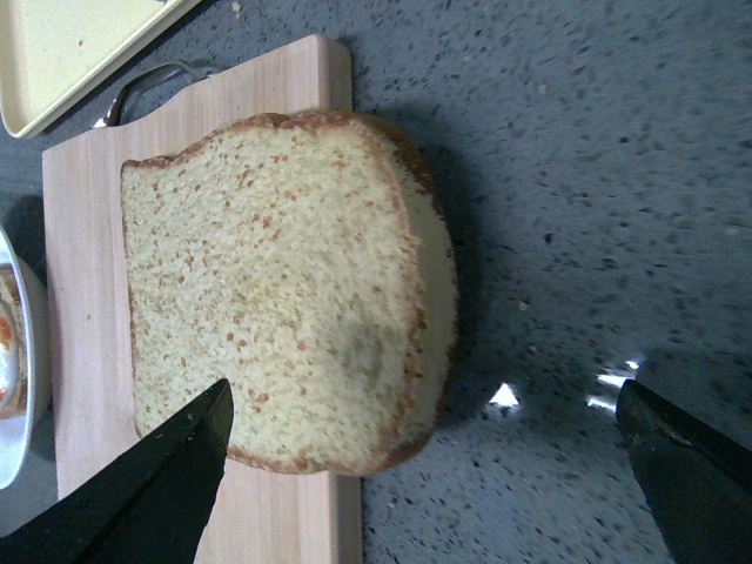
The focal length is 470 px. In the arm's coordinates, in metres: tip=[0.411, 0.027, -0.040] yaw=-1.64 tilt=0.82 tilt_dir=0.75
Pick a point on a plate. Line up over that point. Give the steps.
Plate: pixel (27, 284)
Spot straight below the gripper: (438, 385)
Offset right in the picture: about -0.280 m
Offset up in the picture: about 0.020 m
Picture right, in the arm's axes = (cos(yaw), sin(yaw)) = (cos(-1.64), sin(-1.64)) = (-0.069, -0.998)
Picture up, in the arm's axes = (-sin(yaw), cos(yaw)) = (0.998, -0.069)
Move = offset right * picture right + offset up * picture up = -0.280 * (-0.069, -0.998) + 0.020 * (0.998, -0.069) = (0.039, 0.278) m
Goal = tip + move = (0.411, 0.027) + (0.039, 0.278) = (0.450, 0.305) m
Distance to move = sqrt(0.039^2 + 0.278^2) = 0.281 m
Lined up to begin with (within 0.02 m)? 0.281 >= 0.02, so no
